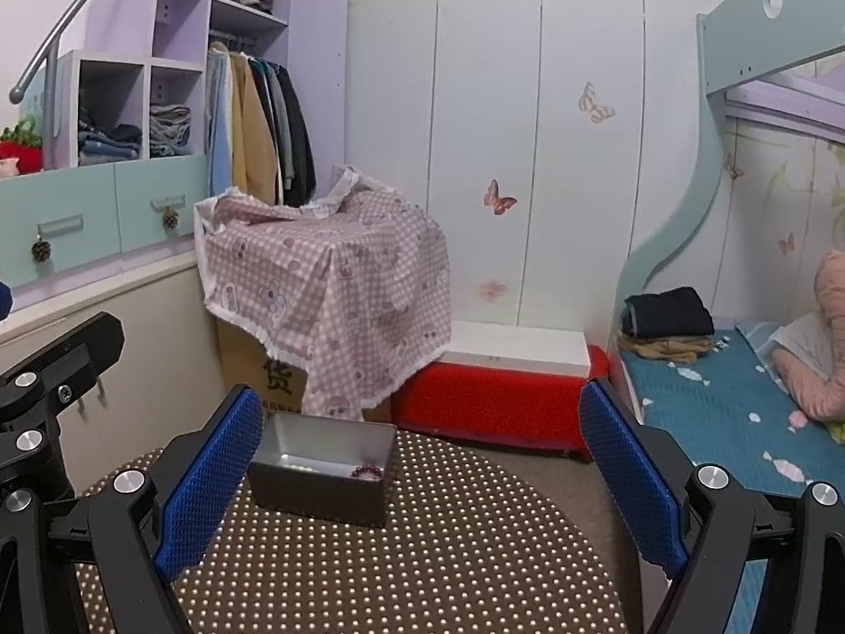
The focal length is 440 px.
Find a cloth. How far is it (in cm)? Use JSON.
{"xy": [338, 283], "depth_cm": 105.0}
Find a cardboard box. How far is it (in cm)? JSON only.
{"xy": [279, 383], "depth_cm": 122.3}
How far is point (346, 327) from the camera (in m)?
1.060
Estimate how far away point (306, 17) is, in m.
1.566
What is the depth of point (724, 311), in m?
1.479
